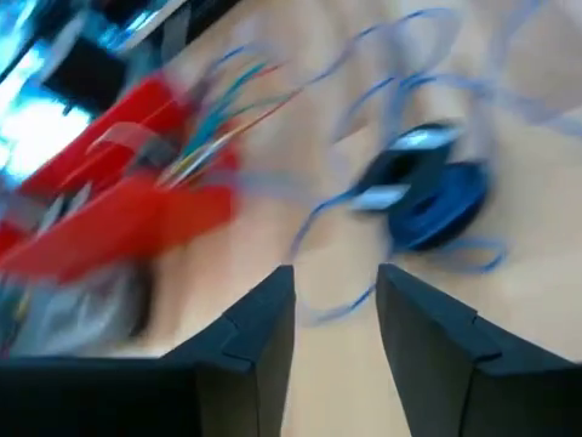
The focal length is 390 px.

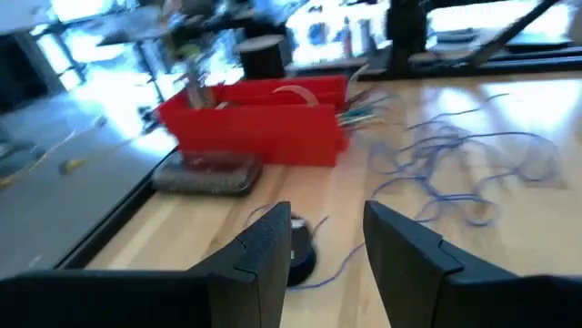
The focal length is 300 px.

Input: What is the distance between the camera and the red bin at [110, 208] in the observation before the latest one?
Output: 30.2 cm.
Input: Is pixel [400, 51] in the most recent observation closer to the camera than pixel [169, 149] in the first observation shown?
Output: No.
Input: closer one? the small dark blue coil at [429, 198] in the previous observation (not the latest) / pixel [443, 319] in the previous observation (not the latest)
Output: Pixel [443, 319] in the previous observation (not the latest).
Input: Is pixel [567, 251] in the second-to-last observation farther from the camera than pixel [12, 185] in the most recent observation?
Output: No.
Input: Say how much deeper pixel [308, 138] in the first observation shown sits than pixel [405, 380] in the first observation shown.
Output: 24.6 cm.
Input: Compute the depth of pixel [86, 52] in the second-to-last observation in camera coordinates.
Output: 47.3 cm.
